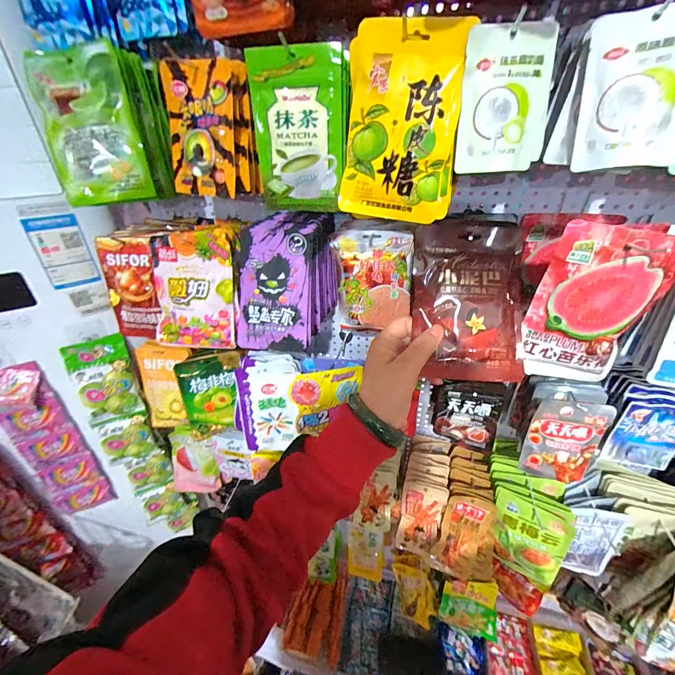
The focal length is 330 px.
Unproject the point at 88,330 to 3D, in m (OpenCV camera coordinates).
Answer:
(-0.437, -0.011, 0.577)

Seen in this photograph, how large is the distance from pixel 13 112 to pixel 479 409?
914 millimetres

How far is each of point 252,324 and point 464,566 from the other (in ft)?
1.903

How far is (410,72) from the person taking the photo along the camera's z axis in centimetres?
30.2

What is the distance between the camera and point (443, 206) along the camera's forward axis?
350 mm

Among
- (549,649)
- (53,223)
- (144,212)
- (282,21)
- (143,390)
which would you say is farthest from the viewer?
(549,649)

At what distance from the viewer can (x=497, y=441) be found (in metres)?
0.632

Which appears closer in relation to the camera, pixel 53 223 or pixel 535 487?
pixel 53 223

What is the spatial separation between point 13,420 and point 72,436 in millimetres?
91

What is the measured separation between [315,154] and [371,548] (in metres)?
0.795

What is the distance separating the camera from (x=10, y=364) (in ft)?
1.733

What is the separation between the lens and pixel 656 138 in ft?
0.863

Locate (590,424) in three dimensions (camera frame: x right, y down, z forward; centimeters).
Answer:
(34.5, 11.8, 45.0)

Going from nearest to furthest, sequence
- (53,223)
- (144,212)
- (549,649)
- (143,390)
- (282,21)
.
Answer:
(282,21)
(53,223)
(144,212)
(143,390)
(549,649)

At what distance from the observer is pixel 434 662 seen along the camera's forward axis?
0.817m

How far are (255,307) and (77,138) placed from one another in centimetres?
27.6

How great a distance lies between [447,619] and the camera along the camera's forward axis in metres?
0.682

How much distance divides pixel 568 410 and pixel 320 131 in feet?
1.536

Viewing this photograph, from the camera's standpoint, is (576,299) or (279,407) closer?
(576,299)

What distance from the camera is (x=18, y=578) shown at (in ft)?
1.955

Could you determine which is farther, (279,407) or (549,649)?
(549,649)

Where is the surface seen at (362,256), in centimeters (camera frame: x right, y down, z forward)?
(3.3, -10.7, 43.5)

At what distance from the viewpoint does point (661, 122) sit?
0.260 metres
